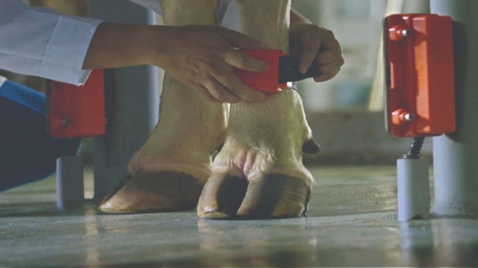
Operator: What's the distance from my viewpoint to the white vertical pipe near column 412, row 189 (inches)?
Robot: 75.2 in
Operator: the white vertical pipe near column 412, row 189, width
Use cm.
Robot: 3.7 cm
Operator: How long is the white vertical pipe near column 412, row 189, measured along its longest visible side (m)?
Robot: 0.073 m
